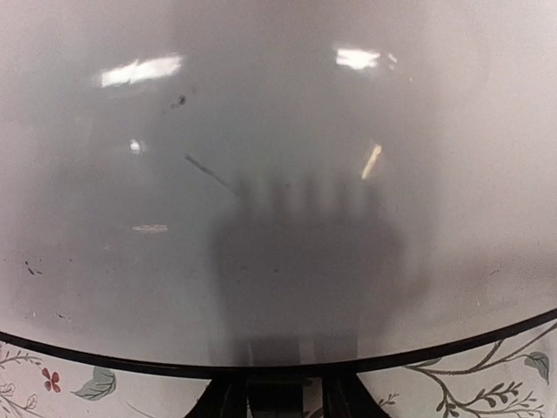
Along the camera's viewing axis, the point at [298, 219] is 9.4 cm out.
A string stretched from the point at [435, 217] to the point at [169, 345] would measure 10.6 cm.
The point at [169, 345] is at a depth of 9.6 cm.
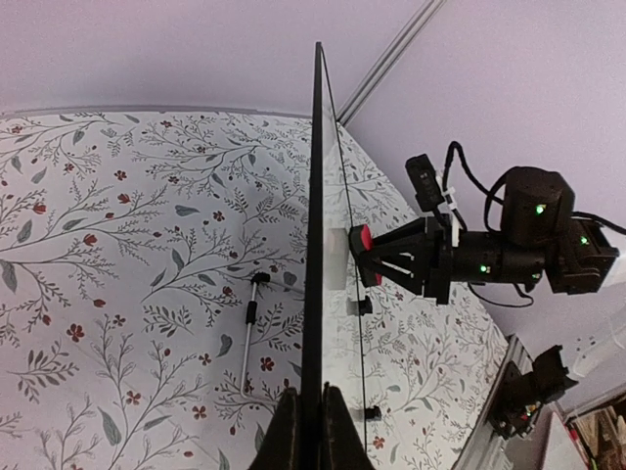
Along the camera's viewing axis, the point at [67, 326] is 24.0 cm out.
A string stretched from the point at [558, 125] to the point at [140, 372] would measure 82.5 cm.
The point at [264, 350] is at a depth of 34.4 cm.
